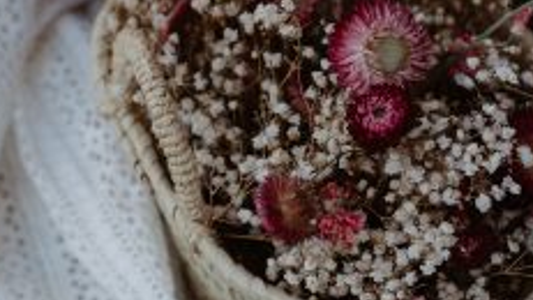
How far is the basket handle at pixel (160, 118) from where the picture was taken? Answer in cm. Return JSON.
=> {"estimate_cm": 95.6}
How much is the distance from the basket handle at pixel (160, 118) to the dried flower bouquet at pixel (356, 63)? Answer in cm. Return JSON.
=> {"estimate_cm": 9.4}
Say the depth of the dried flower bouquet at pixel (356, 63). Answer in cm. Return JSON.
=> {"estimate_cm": 95.3}
